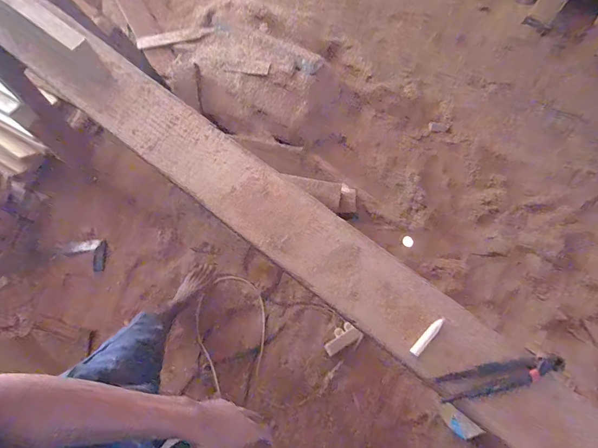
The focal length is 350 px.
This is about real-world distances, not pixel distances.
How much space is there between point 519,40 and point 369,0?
83.8 cm

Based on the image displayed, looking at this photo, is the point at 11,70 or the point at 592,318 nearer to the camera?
the point at 11,70

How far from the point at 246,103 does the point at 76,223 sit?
0.852m

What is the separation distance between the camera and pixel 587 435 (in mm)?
1155

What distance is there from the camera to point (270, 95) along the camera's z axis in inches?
57.94

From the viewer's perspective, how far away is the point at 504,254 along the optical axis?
1.433 meters

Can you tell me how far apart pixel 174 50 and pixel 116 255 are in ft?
3.024

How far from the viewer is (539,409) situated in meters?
1.330

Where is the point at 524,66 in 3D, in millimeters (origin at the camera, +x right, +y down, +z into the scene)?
(1153, -809, 1768)

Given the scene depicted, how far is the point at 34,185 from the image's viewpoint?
130.7 centimetres

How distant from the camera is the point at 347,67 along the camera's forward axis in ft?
5.704

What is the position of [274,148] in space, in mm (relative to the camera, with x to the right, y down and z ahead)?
(-98, -308, 1408)

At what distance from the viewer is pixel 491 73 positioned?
5.757 feet

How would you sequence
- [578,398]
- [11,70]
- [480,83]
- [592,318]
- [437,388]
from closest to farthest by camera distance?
1. [437,388]
2. [11,70]
3. [578,398]
4. [592,318]
5. [480,83]

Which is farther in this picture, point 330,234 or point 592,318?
point 592,318

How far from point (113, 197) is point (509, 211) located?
1.672 m

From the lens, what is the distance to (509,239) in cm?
142.8

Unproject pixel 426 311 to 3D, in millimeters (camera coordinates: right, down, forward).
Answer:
(223, 153, 604)

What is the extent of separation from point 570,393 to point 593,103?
4.557 feet

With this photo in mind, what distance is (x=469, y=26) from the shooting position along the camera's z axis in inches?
75.35

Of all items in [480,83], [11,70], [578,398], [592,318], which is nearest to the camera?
[11,70]

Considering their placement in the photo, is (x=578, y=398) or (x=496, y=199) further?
(x=496, y=199)

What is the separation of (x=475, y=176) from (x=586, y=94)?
2.566 ft
